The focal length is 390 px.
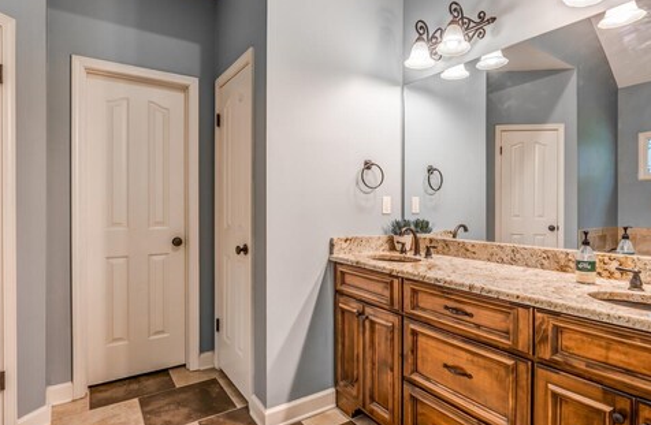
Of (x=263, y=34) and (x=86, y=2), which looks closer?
(x=263, y=34)

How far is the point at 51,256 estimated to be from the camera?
2521 mm

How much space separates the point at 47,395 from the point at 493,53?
10.5ft

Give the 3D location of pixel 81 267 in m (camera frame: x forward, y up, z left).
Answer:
(2.60, -0.34, 1.52)

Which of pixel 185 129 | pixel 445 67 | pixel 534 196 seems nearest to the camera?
pixel 534 196

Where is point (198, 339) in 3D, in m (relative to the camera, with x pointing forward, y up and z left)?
(2.95, -0.93, 0.91)

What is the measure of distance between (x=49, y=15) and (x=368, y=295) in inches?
99.3

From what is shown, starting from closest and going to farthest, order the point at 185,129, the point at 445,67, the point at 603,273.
the point at 603,273 → the point at 445,67 → the point at 185,129

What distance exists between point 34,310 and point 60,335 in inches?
17.9

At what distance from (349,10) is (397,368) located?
2.07 m

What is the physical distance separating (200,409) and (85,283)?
1093mm

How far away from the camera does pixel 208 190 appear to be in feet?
9.78

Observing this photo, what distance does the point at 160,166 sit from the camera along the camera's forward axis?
9.40 ft

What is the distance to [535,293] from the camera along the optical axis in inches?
52.0

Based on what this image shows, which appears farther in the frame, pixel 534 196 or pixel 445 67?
pixel 445 67

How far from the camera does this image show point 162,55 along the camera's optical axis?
9.19 feet

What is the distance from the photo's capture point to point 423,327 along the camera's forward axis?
172 centimetres

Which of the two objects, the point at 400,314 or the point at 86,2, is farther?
the point at 86,2

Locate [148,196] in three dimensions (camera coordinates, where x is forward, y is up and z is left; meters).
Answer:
(2.84, 0.12, 1.22)

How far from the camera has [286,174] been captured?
2.16 meters

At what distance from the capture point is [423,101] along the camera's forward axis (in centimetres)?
254

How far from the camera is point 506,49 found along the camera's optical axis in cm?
201

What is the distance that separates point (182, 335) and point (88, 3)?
231 cm
